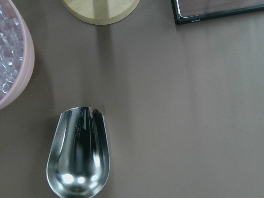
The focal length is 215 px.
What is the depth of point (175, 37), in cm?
39.0
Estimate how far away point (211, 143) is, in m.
0.39
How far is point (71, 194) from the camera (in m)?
0.34
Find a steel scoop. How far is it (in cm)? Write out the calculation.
Position in the image: (77, 154)
Endpoints: (48, 158), (109, 171)
Size in the image = sqrt((109 - 48)^2 + (171 - 158)^2) = 62 px
Real size: about 9.9 cm
Distance from the camera = focal length * real size / size in the image = 215 * 9.9 / 62 = 34.3 cm
